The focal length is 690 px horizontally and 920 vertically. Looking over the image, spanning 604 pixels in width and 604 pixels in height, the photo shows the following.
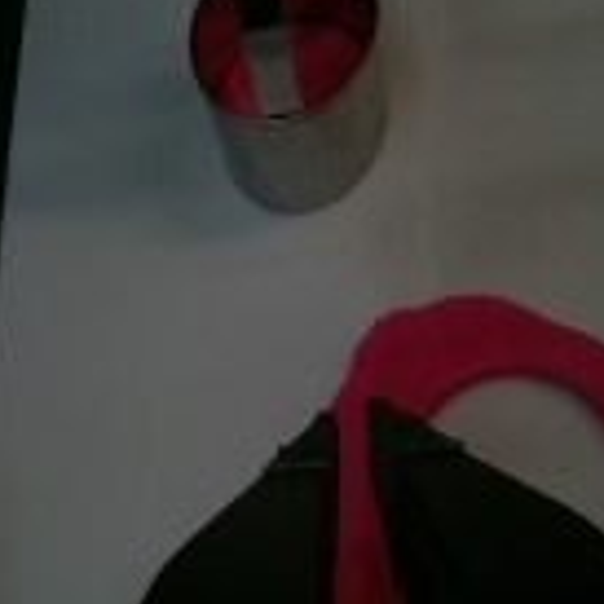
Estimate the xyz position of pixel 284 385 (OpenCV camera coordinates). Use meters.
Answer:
(-0.005, 0.019, 0.205)

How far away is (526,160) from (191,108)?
0.118 meters

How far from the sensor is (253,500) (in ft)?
0.334

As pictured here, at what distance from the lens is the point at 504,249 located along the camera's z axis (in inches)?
8.22

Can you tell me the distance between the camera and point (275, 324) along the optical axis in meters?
0.214

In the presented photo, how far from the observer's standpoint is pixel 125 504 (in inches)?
7.93

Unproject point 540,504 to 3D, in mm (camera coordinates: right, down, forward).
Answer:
(33, 21, 92)

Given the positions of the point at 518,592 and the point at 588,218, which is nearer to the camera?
the point at 518,592

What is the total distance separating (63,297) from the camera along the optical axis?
0.232 meters

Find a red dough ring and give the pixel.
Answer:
(562, 460)

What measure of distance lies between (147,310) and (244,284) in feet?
0.105

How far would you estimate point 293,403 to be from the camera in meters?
0.203

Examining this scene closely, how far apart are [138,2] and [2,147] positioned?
6.7 cm

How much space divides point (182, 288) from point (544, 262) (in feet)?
0.372

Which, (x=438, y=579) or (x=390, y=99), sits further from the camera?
(x=390, y=99)

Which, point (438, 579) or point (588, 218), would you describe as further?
point (588, 218)

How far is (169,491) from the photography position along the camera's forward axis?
20.0 cm

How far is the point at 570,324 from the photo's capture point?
196 mm

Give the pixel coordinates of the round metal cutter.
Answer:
[297, 81]
